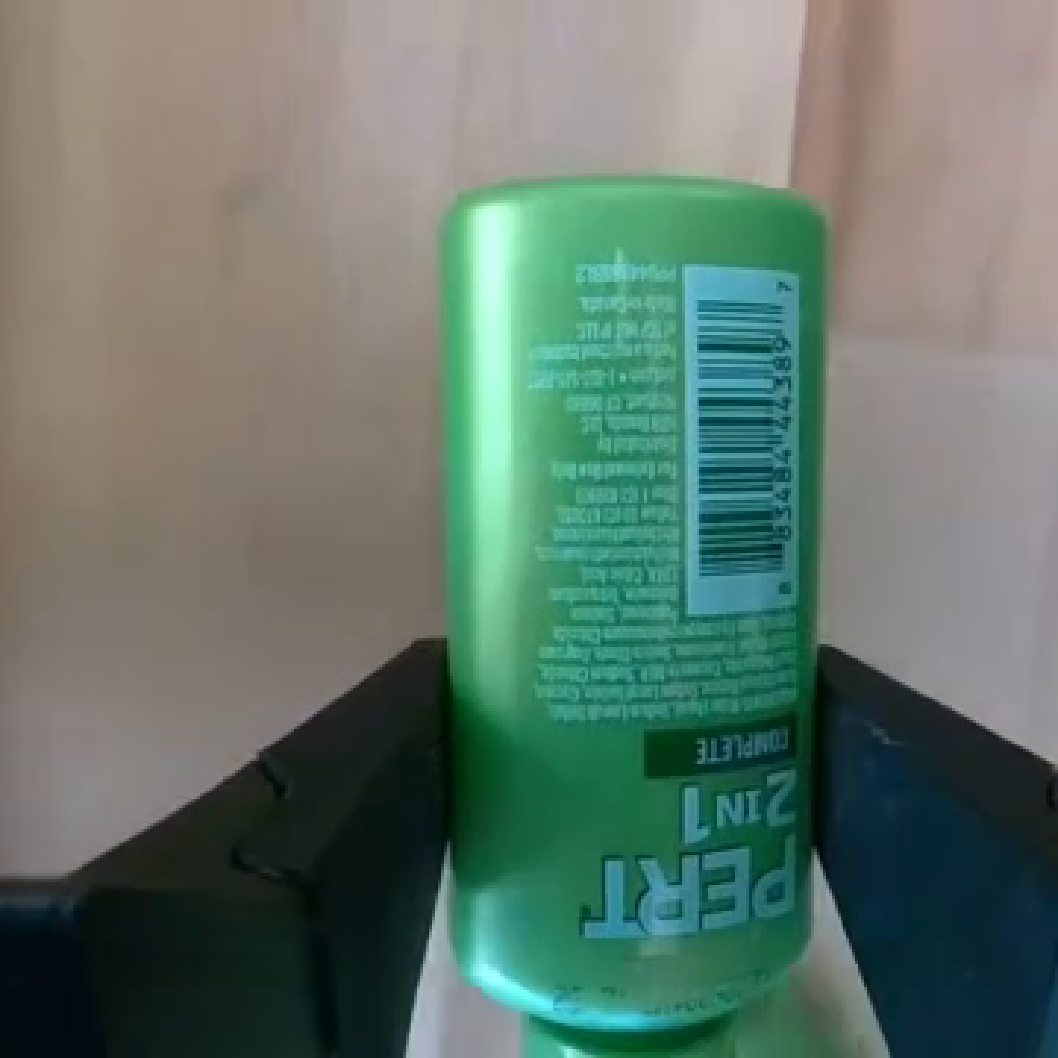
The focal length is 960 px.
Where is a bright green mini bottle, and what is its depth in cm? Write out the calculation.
Pixel: (630, 559)
Endpoints: (448, 617), (815, 617)
Size in pixels = 815 − 448 = 367 px
True size ≈ 3.6 cm
Depth = focal length × true size / size in pixels = 960 × 3.6 / 367 = 9.4 cm
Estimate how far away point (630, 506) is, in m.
0.09
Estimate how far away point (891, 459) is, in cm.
13.6
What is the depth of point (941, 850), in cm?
7.3
